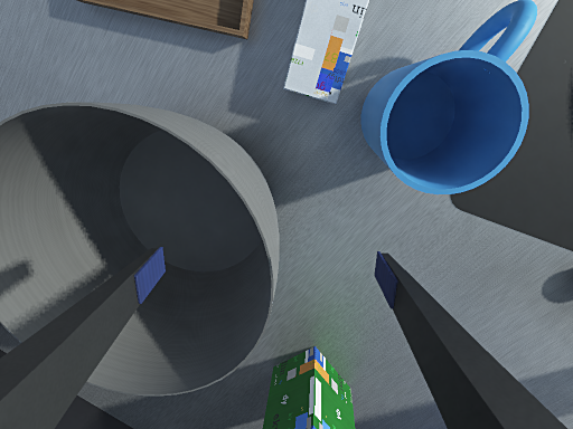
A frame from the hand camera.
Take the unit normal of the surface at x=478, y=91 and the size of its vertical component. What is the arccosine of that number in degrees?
90

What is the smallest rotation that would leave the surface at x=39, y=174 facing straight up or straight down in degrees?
83

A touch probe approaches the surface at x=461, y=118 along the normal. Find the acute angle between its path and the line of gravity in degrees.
90

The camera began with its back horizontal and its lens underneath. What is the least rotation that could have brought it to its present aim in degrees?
22

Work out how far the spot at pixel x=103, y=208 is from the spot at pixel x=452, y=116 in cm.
27.8

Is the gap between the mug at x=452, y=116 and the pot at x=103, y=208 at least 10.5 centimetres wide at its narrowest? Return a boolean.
False

